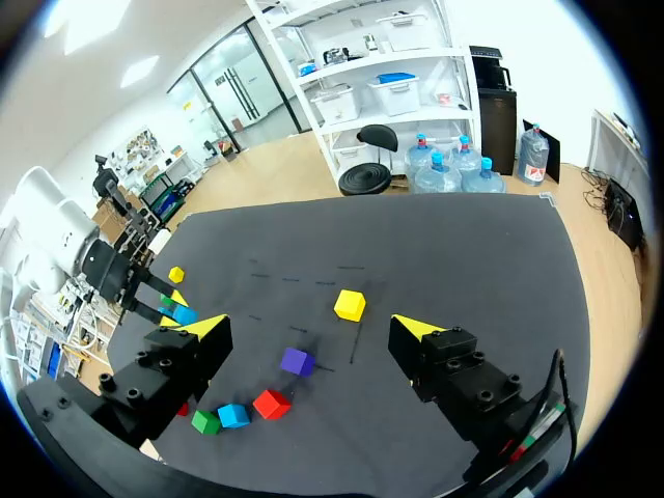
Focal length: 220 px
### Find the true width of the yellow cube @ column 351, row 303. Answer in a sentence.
The yellow cube @ column 351, row 303 measures 3.6 centimeters across.

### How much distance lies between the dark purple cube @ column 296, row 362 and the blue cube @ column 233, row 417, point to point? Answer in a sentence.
A straight line from the dark purple cube @ column 296, row 362 to the blue cube @ column 233, row 417 would be 12.5 centimeters long.

